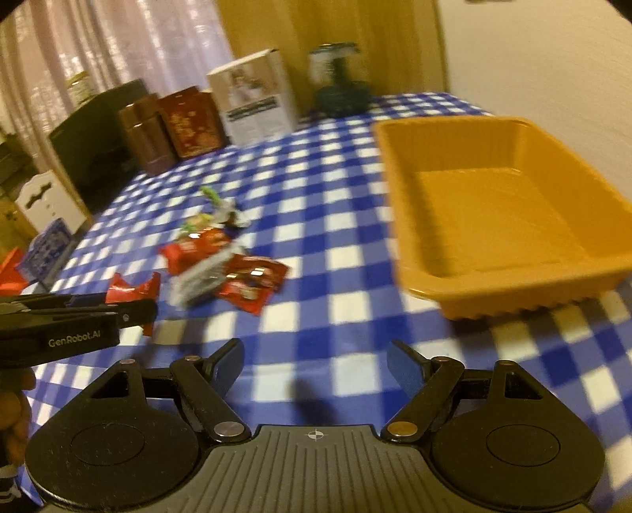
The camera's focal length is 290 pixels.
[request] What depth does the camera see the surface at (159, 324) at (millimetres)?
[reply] 257 mm
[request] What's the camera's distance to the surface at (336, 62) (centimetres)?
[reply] 47.8 cm
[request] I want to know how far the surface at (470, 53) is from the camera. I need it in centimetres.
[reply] 43.0 cm
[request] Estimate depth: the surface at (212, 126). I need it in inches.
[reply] 22.4 in
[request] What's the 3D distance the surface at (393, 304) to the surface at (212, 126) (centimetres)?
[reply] 57.1 cm
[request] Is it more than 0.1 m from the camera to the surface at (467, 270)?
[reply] yes
